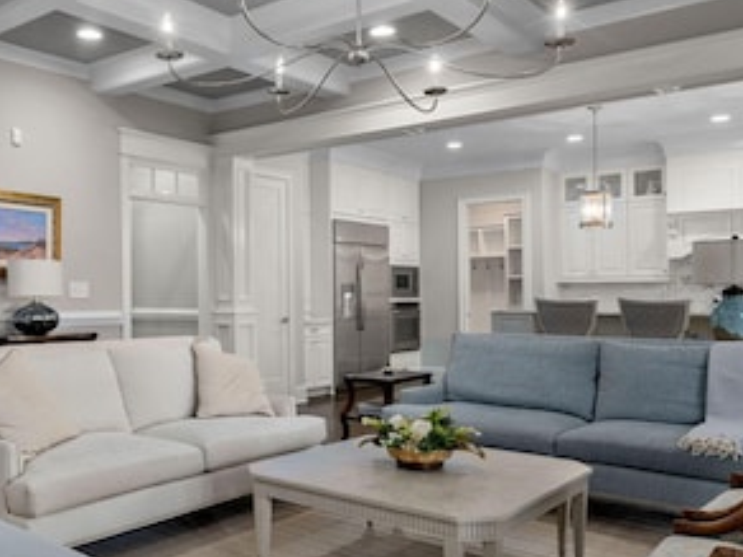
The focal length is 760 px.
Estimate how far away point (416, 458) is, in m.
2.94
